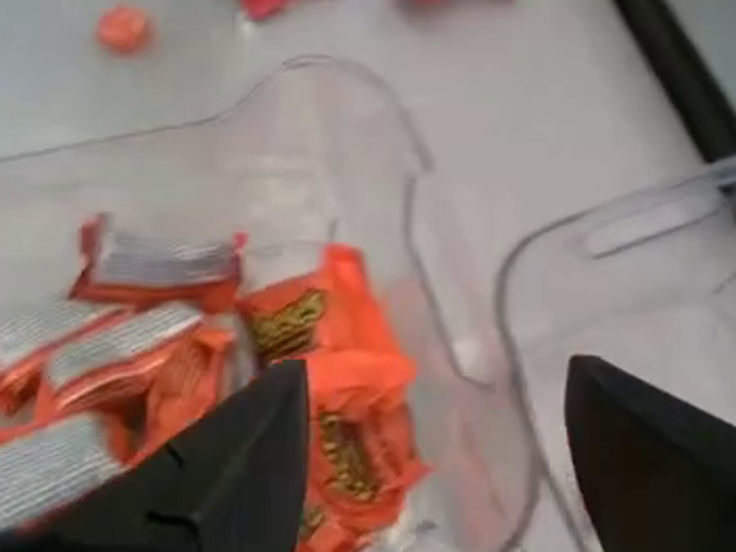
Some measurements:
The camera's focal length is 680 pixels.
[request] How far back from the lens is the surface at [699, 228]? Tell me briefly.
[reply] 33.6 centimeters or so.
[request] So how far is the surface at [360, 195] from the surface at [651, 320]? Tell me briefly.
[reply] They're about 14.9 centimeters apart.
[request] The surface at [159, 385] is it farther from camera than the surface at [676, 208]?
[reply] No
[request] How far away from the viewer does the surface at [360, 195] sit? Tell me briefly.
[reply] 33.3 centimeters, roughly.
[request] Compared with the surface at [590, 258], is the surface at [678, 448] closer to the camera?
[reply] Yes
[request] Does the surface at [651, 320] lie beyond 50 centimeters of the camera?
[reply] No
